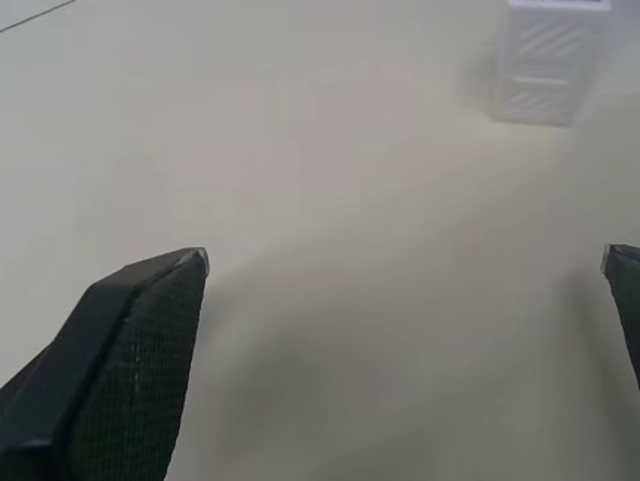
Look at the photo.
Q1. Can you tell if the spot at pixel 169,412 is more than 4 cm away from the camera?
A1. yep

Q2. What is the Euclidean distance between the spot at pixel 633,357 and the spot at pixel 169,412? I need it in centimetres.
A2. around 7.0 cm

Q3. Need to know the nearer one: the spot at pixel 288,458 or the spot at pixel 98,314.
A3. the spot at pixel 98,314

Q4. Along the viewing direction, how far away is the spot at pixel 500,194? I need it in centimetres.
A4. around 13.4 cm

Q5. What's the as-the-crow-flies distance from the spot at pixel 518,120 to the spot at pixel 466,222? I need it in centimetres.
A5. around 3.3 cm

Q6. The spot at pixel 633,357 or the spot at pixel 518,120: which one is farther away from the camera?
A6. the spot at pixel 518,120

